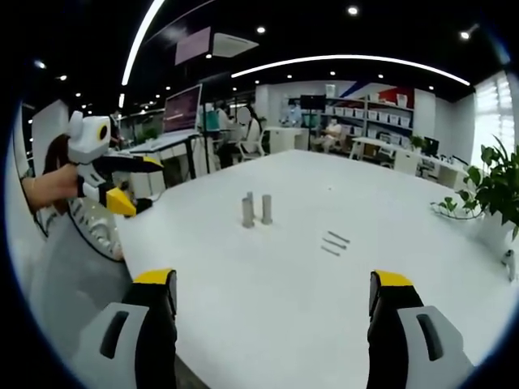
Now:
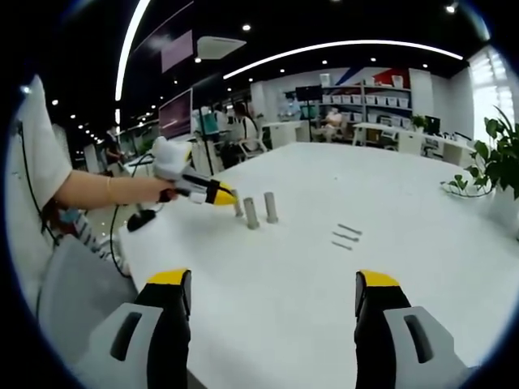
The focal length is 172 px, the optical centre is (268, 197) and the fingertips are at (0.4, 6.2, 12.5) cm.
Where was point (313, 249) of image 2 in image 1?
[303, 252]
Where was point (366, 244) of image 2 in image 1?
[353, 252]
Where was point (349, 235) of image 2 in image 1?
[338, 242]
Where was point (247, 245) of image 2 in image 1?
[240, 244]
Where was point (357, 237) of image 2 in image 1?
[345, 244]
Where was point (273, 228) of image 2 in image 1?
[267, 229]
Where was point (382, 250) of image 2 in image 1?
[368, 259]
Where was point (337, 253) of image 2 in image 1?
[326, 259]
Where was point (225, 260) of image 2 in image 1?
[219, 255]
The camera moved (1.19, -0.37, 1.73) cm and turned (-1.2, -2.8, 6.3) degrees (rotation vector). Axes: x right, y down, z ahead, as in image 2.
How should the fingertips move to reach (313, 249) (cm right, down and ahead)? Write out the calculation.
In image 1: (303, 252)
Lens distortion: small
Without the rotation = (303, 252) rotated by (1.2, 2.8, -6.3) degrees = (317, 244)
Parallax in y = 244 − 249 = -5 px, too small to triangulate
Estimated depth ≈ 27.6 cm
Right of the camera ≈ 7.6 cm
Down from the camera ≈ 8.7 cm
From the fingertips = (right, down, depth) − fingertips = (7.6, 8.7, 27.6) − (0.4, 6.2, 12.5) = (7.2, 2.5, 15.1) cm
Would the fingertips close on that exact spot? no
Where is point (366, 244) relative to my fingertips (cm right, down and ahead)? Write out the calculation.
In image 1: (353, 252)
Lens distortion: too large to triangulate
Estimated depth ≈ 26.1 cm
Right of the camera ≈ 17.2 cm
Down from the camera ≈ 8.2 cm
From the fingertips = (right, down, depth) − fingertips = (17.2, 8.2, 26.1) − (0.4, 6.2, 12.5) = (16.8, 2.0, 13.6) cm
Would the fingertips close on that exact spot? no
